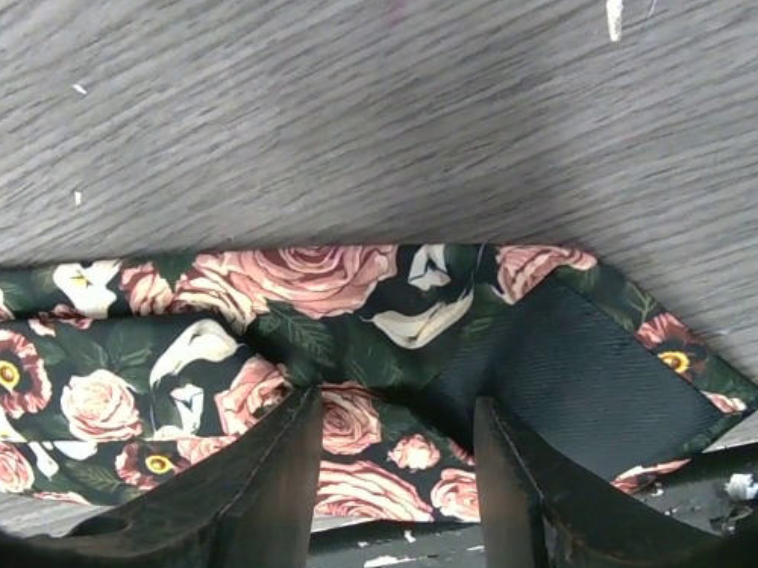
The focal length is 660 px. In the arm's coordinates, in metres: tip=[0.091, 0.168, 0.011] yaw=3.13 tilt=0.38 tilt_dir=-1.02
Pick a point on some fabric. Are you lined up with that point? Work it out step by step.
Fabric: at (47, 380)
Going straight down, the gripper lands at: (393, 410)
Gap right in the image ≈ -0.080 m
Gap up in the image ≈ 0.004 m
Image right, in the arm's axes = (cos(yaw), sin(yaw)) = (cos(3.13), sin(3.13)) = (-1.000, 0.012)
Image up, in the arm's axes = (-sin(yaw), cos(yaw)) = (-0.012, -1.000)
Move = gap right × image right + gap up × image up = -0.080 × (-1.000, 0.012) + 0.004 × (-0.012, -1.000) = (0.080, -0.005) m
New position = tip + move = (0.091, 0.168) + (0.080, -0.005) = (0.171, 0.163) m
Distance to move = √(0.080² + (-0.005)²) = 0.080 m
Lined up (within 0.02 m)? 0.080 ≥ 0.02, so no
